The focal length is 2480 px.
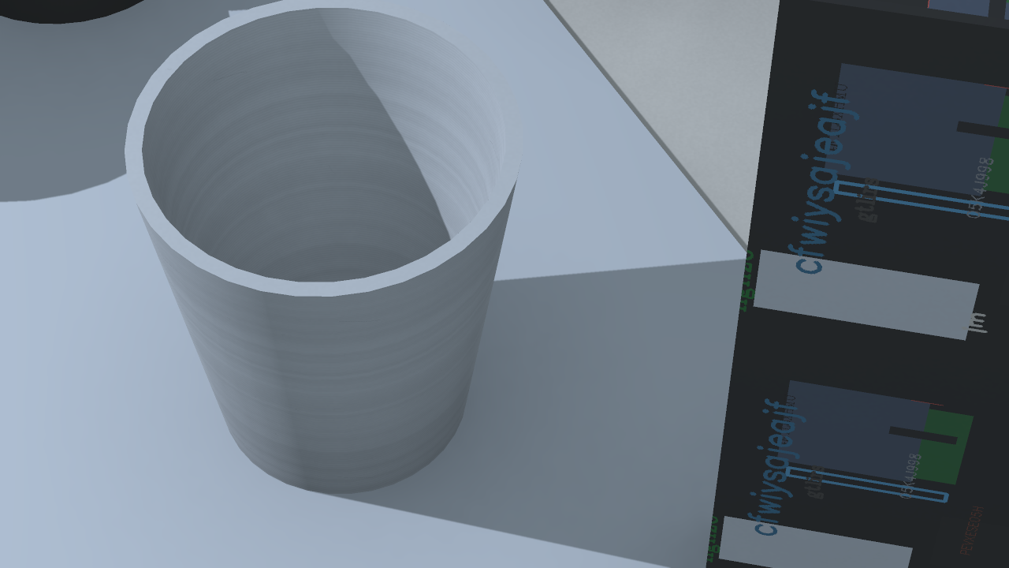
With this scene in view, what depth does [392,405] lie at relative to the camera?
1.475ft

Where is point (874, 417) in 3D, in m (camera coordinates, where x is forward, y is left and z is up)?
(0.379, -0.057, -0.020)

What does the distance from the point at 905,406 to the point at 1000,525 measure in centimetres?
3.3

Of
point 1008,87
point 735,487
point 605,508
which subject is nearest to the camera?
point 1008,87

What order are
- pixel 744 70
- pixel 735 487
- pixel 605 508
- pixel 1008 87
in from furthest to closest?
pixel 744 70 > pixel 605 508 > pixel 735 487 > pixel 1008 87

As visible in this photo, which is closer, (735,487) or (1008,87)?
(1008,87)

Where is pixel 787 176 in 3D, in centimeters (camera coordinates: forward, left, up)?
(34.0, -3.9, 1.5)

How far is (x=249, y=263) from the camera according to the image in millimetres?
484

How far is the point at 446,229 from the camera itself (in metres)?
0.475

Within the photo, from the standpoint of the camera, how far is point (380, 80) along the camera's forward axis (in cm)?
46.1

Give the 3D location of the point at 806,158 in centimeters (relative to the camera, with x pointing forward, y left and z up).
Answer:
(33.6, -4.1, 1.7)

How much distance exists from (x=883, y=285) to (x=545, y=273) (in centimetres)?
16.2

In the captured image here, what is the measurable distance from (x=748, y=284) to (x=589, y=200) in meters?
0.164

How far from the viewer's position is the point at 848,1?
12.30 inches

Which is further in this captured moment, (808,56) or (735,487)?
(735,487)

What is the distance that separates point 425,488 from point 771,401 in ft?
0.372

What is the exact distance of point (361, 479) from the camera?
472 millimetres

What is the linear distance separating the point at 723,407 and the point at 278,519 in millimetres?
90

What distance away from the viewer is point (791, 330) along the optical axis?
1.202 feet

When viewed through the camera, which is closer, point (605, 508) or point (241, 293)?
point (241, 293)

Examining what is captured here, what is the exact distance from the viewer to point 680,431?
1.595 feet

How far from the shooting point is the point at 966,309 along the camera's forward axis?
1.164 ft
